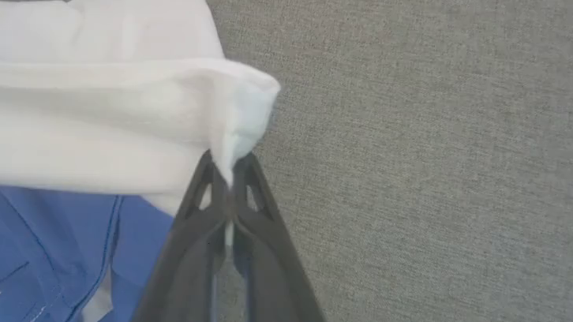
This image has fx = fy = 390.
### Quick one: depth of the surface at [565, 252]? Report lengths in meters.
Around 0.19 m.

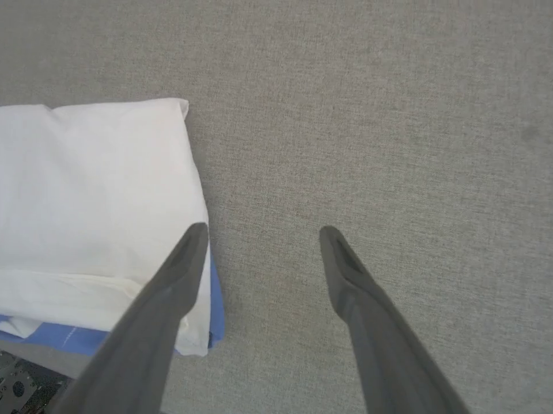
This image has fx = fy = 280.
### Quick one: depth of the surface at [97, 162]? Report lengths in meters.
Around 0.17 m.

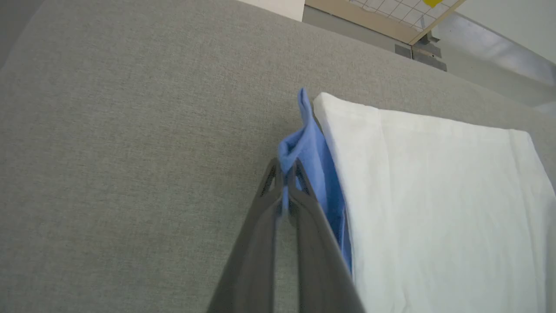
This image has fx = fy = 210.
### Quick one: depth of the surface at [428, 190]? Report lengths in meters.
Around 0.21 m.

